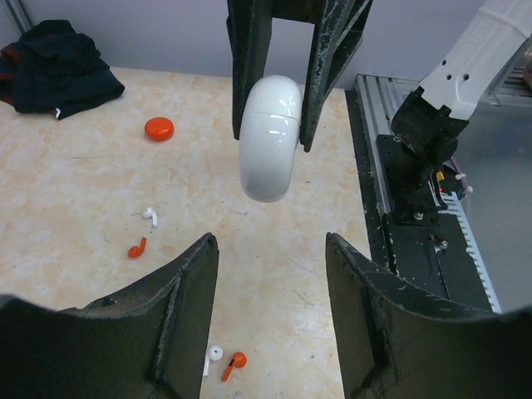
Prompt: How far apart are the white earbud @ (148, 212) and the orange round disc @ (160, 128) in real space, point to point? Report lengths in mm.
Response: 170mm.

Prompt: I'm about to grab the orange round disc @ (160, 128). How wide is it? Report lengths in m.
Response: 0.048m.

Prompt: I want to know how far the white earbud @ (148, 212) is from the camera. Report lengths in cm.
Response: 45.4cm.

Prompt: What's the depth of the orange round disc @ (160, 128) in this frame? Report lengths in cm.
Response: 55.0cm.

